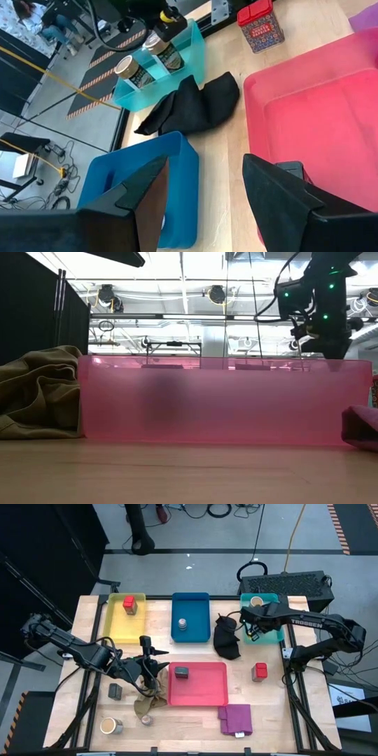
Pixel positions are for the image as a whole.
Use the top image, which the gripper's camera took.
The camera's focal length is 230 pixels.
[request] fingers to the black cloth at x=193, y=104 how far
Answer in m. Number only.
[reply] 0.329
